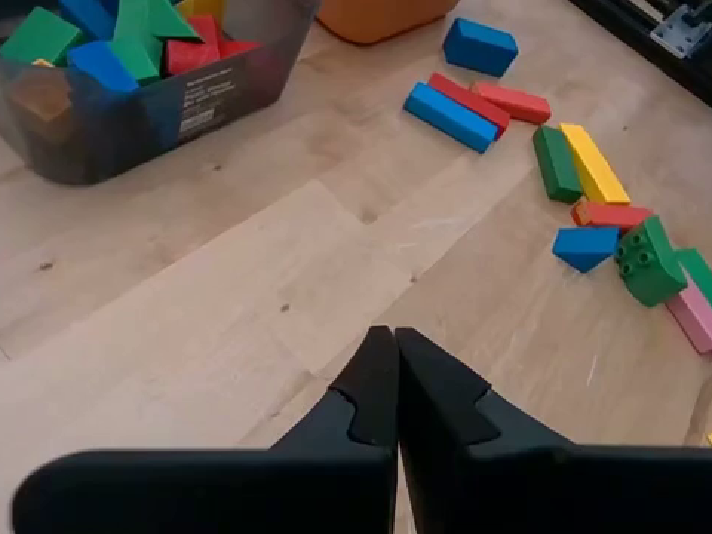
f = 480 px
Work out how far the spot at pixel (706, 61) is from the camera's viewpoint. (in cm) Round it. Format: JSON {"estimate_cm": 60}
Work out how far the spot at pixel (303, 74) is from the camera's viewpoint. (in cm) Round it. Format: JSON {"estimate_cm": 37}
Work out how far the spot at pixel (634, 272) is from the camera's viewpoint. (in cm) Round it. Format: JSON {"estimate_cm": 36}
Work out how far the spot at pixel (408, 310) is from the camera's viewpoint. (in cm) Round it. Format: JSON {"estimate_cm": 29}
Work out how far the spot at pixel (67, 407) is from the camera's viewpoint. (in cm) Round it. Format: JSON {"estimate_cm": 20}
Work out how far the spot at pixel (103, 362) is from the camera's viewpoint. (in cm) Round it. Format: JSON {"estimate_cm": 21}
